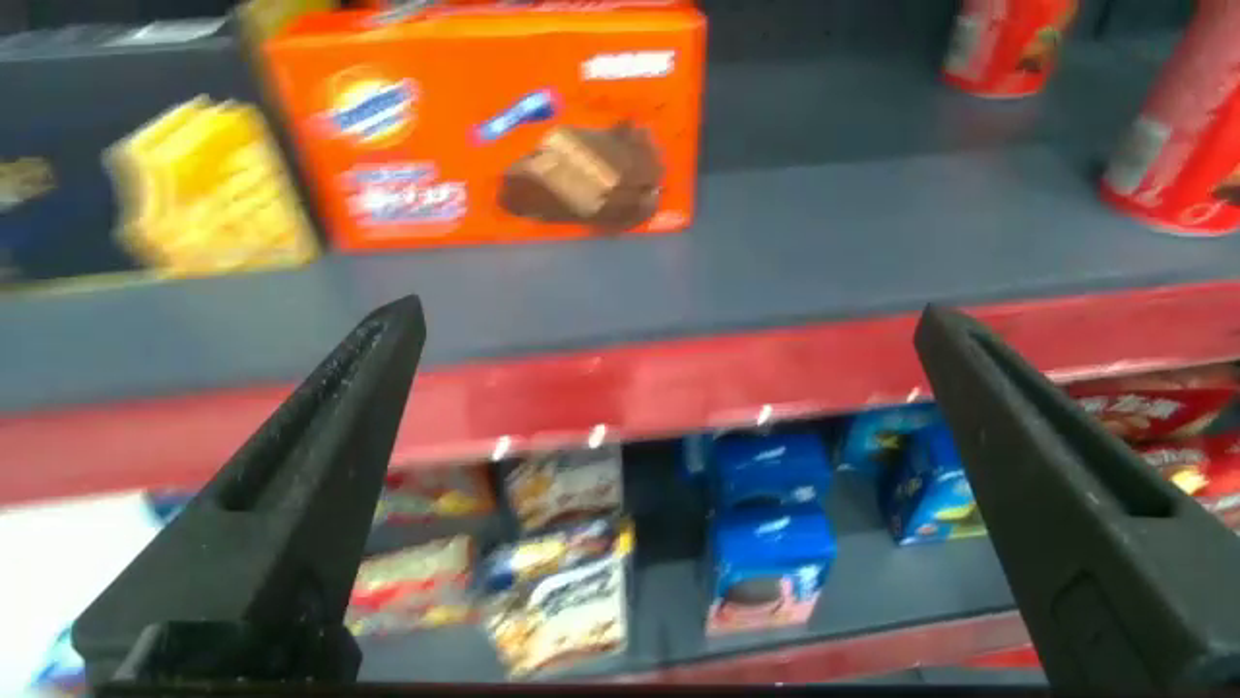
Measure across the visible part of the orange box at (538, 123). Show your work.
Real size ~ 17.3 cm
Endpoints: (292, 133), (697, 117)
Size in the image = sqrt((697 - 292)**2 + (133 - 117)**2) = 405 px
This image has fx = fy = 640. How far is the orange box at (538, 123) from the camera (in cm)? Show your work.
Distance = focal length * real size / size in the image = 640 * 17.3 / 405 = 27.3 cm
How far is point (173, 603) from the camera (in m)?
0.066
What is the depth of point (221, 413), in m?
0.245
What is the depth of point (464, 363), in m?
0.255
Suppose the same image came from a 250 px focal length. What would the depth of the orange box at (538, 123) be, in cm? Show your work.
Distance = focal length * real size / size in the image = 250 * 17.3 / 405 = 10.7 cm
